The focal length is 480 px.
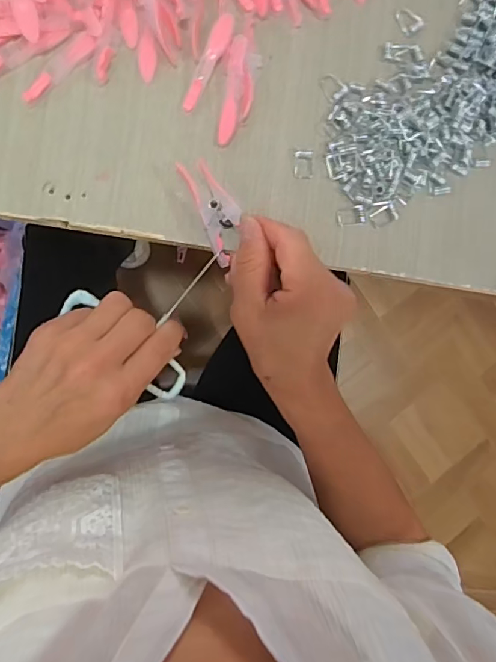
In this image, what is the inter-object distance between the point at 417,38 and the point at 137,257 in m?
0.712

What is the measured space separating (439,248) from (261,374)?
19.1 centimetres

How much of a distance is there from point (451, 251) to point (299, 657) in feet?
1.037

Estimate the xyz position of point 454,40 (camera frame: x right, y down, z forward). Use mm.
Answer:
(170, -239, 388)

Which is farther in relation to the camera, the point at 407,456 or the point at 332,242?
the point at 407,456

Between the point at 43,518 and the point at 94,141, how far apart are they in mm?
256

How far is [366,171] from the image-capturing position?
0.370 meters

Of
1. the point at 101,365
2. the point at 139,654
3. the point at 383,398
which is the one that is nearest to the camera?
the point at 139,654

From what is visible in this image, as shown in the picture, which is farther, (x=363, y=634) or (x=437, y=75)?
(x=437, y=75)

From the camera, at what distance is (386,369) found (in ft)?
3.774

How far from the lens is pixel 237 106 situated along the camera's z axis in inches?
13.92

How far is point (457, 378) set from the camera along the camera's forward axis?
3.887ft

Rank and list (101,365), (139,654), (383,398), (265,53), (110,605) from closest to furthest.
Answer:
(139,654), (110,605), (101,365), (265,53), (383,398)

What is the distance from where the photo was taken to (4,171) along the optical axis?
33.2cm

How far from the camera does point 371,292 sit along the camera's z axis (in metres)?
1.136

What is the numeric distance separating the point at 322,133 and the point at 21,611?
36.3 cm

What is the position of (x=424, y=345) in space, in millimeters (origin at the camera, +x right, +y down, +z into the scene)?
(430, 34, 1166)

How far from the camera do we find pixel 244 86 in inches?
13.87

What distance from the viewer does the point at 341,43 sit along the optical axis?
1.223 feet

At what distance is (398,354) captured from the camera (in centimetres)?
115.6

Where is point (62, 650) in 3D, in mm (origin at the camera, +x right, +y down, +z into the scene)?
(-79, 136, 206)

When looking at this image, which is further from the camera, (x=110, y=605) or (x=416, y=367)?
(x=416, y=367)

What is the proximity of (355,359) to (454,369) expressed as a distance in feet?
0.861
